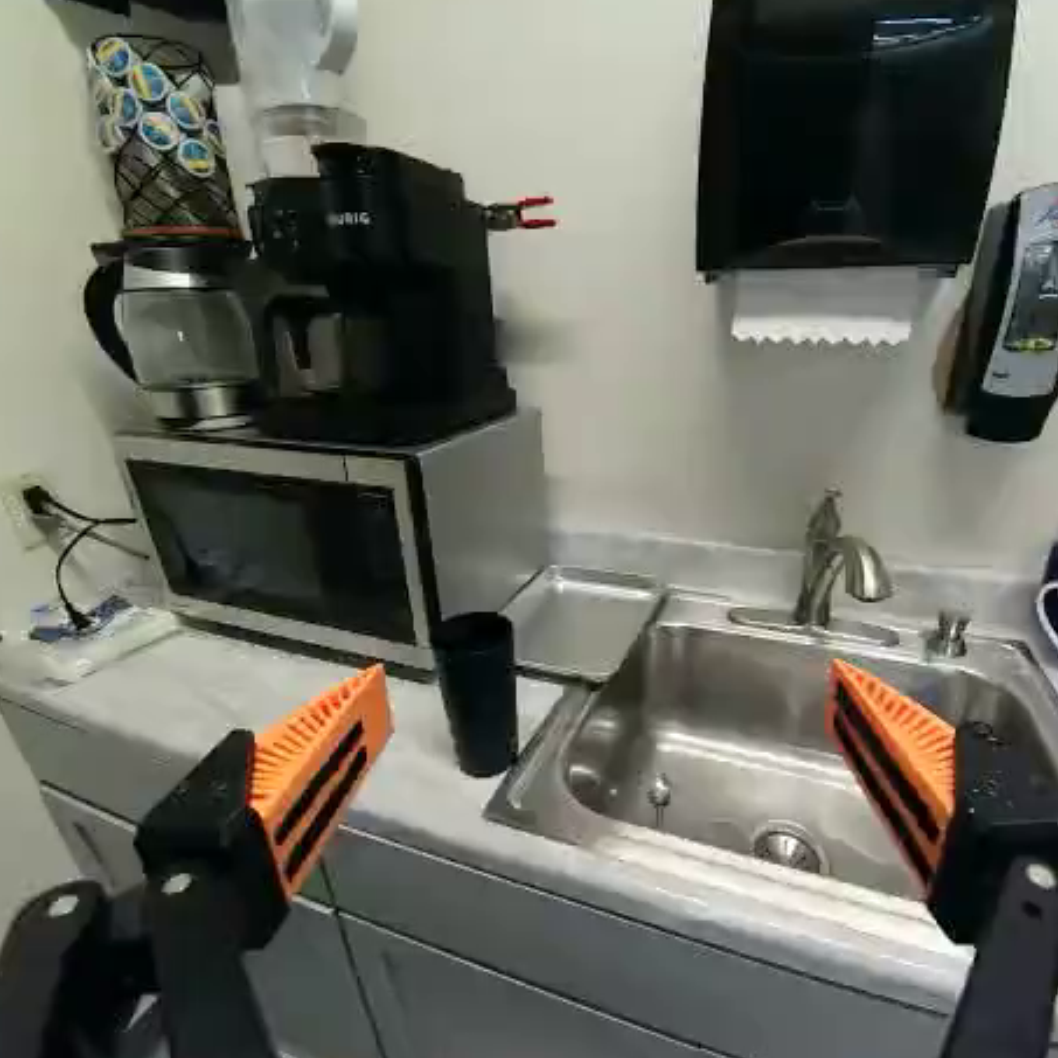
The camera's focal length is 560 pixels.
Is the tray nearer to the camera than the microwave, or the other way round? microwave
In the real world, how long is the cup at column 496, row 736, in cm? 17.8
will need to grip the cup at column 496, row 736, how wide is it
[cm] 7.5
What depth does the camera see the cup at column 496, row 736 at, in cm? 61.0
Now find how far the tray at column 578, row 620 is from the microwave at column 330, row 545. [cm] 39.5
